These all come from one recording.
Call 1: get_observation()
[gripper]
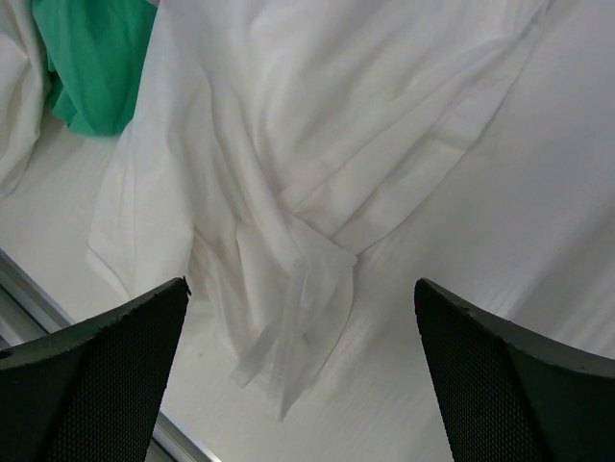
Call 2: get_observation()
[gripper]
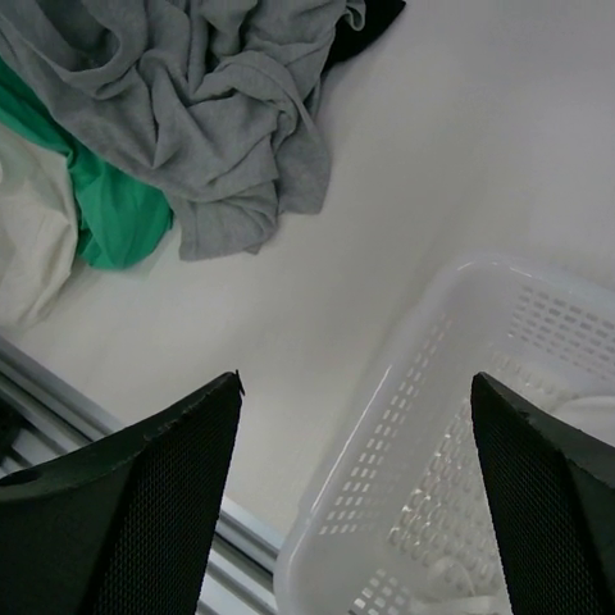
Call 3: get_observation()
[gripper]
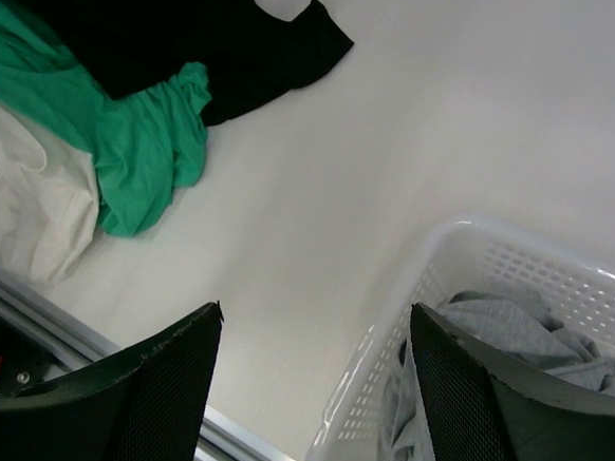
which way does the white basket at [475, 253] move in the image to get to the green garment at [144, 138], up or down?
Up.
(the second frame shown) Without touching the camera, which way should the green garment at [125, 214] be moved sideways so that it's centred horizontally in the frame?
Right.
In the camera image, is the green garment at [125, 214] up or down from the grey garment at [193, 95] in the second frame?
Down.
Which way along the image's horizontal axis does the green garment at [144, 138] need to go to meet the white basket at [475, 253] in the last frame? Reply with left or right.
Right.
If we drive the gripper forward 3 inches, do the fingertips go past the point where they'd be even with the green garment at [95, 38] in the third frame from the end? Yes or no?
No.
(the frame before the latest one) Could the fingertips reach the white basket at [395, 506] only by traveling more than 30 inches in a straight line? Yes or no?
No.
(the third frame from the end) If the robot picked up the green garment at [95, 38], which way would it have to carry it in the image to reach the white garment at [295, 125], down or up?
Down.
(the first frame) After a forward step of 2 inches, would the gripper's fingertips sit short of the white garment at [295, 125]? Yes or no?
Yes.
